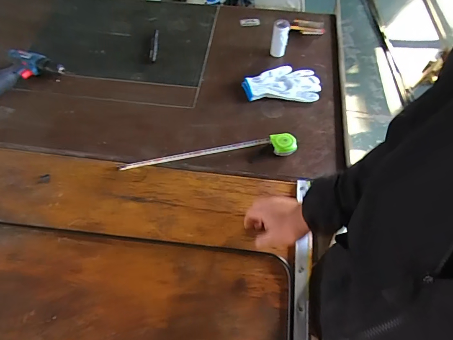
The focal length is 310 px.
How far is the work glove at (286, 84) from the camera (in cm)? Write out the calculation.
Edges: (241, 83), (321, 85)
Real span ≈ 22.8 cm
Span in the image = √((321 - 241)² + (85 - 83)²) = 80 px
Distance = focal length × real span / span in the image = 310 × 22.8 / 80 = 88.3 cm
